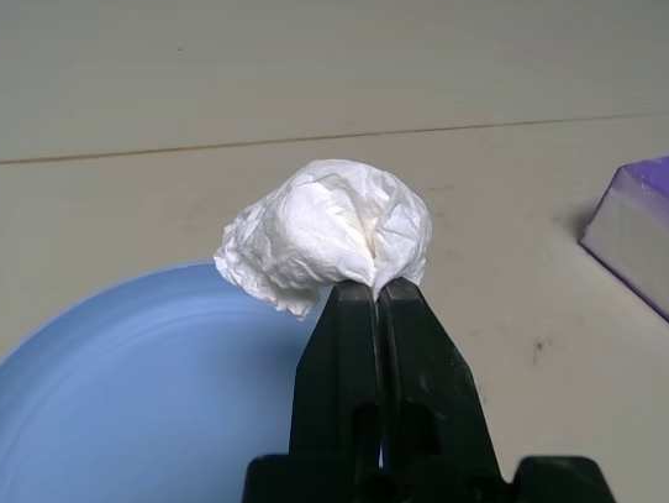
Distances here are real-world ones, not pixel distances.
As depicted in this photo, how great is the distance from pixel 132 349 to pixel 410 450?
19.4cm

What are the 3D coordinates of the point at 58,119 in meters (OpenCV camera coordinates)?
(-0.236, -0.113, 0.414)

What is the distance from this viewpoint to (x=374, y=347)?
0.299 feet

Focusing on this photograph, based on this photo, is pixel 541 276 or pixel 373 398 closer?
pixel 373 398

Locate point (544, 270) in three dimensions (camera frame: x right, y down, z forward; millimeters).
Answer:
(133, 12, 306)

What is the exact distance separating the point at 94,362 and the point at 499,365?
20.3 centimetres

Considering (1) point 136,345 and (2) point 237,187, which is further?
(2) point 237,187

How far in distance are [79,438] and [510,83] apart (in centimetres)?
48.6

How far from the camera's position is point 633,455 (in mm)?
220

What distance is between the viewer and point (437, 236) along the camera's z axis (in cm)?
32.5

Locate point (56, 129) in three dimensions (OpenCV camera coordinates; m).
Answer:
(-0.231, -0.102, 0.402)

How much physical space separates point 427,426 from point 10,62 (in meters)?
0.58

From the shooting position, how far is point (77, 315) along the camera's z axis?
23.2 cm

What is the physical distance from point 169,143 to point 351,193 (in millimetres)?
309

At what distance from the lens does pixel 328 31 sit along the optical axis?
58.4 centimetres

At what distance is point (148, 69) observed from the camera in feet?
1.61

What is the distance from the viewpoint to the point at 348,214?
122 millimetres

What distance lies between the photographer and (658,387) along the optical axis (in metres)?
0.25

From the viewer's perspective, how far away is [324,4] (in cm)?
65.7

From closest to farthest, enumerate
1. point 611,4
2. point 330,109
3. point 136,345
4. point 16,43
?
point 136,345 < point 330,109 < point 16,43 < point 611,4

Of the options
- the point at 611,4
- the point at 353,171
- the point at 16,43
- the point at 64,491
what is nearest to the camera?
the point at 353,171

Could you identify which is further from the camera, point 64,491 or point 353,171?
point 64,491

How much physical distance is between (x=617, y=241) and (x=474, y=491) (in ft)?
0.94
